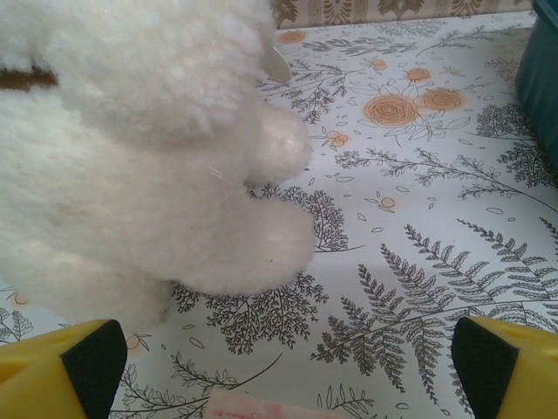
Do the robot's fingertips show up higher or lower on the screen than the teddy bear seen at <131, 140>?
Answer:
Lower
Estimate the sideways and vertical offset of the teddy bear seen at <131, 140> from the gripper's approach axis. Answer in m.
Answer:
Left: 0.042 metres; up: 0.049 metres
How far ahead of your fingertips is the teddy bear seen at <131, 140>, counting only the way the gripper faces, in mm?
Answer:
19 millimetres
